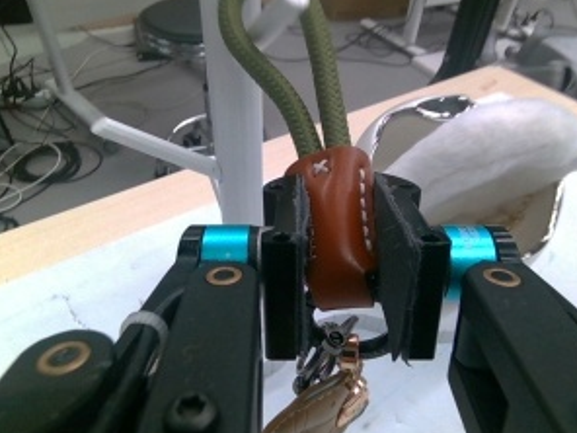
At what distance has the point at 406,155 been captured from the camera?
0.218m

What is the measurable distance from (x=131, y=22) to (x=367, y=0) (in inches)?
53.23

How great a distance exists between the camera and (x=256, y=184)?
0.186m

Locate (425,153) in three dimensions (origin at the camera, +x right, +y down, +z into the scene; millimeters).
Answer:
(68, -31, 205)

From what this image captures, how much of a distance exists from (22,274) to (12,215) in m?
1.143

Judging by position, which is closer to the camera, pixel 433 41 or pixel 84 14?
pixel 84 14

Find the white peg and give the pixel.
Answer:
[277,8]

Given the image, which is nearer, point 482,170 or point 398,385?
point 482,170

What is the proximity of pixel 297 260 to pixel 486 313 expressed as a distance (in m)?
0.034

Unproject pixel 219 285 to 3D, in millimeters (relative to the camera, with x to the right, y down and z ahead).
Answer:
(-12, 12, 72)

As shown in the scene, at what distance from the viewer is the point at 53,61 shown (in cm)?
153.2

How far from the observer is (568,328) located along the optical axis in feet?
0.198

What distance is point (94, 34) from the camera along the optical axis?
7.198 ft

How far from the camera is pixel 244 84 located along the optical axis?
0.156m

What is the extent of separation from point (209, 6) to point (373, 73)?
2.119 m

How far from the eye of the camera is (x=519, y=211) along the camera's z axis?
0.890 feet

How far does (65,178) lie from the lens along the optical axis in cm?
138.4

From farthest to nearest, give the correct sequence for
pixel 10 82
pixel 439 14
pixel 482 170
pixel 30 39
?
1. pixel 439 14
2. pixel 30 39
3. pixel 10 82
4. pixel 482 170
